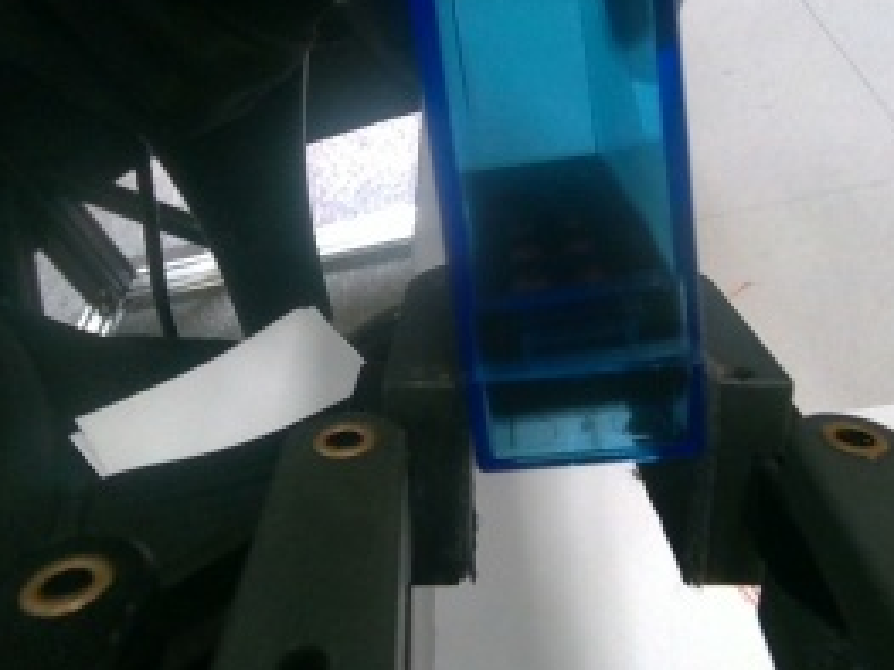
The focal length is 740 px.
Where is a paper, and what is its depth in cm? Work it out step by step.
Location: (287, 375)
Edges: (93, 466), (343, 343)
Size in the image = sqrt((343 - 93)^2 + (466 - 343)^2) = 279 px
Actual size: about 10.4 cm
Distance from the camera = focal length * actual size / size in the image = 740 * 10.4 / 279 = 27.6 cm
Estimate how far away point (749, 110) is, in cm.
31.4
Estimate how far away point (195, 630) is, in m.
0.062
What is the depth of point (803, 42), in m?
0.340
